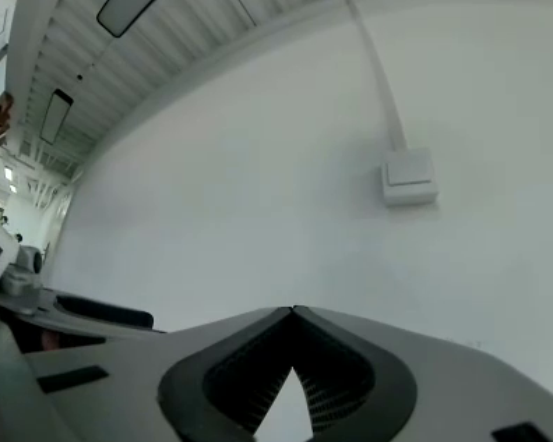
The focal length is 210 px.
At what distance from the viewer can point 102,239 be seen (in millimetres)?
939

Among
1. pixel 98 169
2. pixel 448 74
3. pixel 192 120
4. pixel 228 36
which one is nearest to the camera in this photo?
pixel 448 74

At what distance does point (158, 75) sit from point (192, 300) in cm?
186.9

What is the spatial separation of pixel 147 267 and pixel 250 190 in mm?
442

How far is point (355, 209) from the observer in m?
0.365

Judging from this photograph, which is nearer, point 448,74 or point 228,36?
point 448,74

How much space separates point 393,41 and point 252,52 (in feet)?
2.171

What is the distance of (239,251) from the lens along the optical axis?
46.5cm

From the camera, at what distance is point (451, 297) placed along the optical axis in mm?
247

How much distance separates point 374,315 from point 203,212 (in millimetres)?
480

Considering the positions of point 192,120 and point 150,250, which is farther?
point 192,120

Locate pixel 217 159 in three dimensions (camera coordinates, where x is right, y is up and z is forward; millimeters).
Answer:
(-185, 187, 625)

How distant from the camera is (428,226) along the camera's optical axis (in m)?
0.294

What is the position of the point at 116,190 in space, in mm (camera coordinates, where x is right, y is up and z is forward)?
(-912, 160, 1050)

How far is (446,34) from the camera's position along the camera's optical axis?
14.23 inches

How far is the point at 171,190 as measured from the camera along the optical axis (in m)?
0.705

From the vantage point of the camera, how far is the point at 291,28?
754 millimetres

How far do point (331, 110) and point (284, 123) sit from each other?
0.438 ft

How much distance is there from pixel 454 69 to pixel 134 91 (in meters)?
2.332

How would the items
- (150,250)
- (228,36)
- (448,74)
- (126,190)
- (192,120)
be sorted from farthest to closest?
(228,36) > (126,190) > (192,120) > (150,250) > (448,74)

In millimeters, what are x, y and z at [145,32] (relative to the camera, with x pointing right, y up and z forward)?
(-965, 1308, 1048)

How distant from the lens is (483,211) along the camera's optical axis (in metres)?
0.251

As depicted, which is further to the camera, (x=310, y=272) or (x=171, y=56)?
(x=171, y=56)
